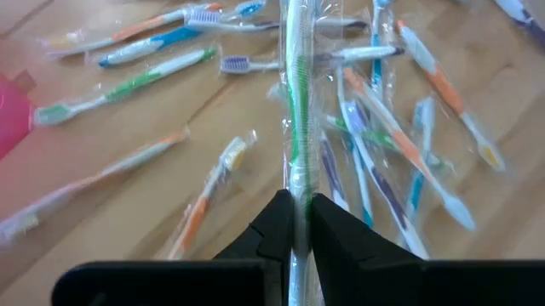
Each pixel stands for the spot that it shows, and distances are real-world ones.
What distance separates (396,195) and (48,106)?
1.173 feet

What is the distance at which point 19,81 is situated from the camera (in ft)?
0.928

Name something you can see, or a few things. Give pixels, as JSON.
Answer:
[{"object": "green wrapped toothbrush", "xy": [296, 127]}]

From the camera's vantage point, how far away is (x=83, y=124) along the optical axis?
0.276m

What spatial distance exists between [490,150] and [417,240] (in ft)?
0.410

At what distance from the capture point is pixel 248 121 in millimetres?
280

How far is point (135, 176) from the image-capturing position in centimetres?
26.8

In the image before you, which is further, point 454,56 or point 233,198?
point 454,56

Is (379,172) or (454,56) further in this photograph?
(454,56)

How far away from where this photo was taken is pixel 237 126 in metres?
0.279

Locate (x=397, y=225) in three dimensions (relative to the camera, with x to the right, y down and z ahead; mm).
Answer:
(117, 67, 262)

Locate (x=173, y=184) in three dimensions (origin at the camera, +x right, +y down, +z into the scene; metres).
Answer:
(-0.099, 0.028, 0.268)

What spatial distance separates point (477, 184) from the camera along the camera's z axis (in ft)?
0.899

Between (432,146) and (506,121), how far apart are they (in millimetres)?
87

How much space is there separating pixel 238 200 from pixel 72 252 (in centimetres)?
16.2

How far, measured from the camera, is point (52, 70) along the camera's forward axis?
0.285 meters

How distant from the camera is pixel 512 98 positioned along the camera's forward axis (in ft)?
0.954
